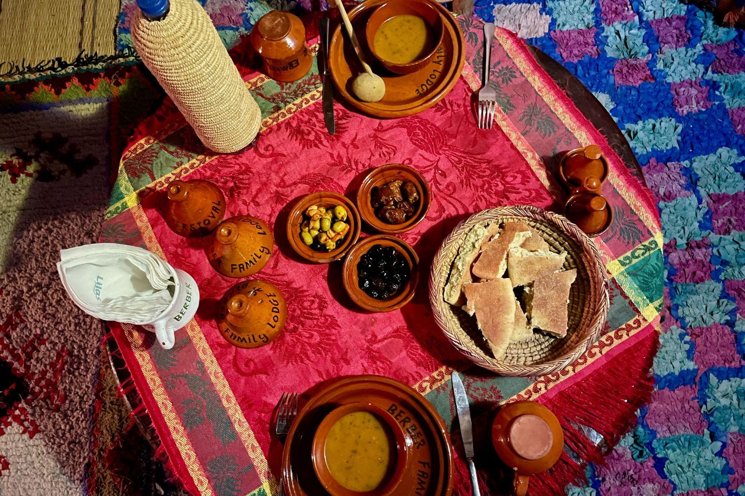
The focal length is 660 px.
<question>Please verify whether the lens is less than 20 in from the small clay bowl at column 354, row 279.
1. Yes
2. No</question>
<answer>2.</answer>
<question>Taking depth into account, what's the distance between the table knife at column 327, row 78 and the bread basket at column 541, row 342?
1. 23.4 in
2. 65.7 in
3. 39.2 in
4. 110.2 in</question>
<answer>1.</answer>
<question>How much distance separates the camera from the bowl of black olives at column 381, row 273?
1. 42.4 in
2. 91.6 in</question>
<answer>1.</answer>
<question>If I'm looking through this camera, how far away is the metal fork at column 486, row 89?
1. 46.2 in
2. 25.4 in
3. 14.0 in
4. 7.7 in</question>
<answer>1.</answer>
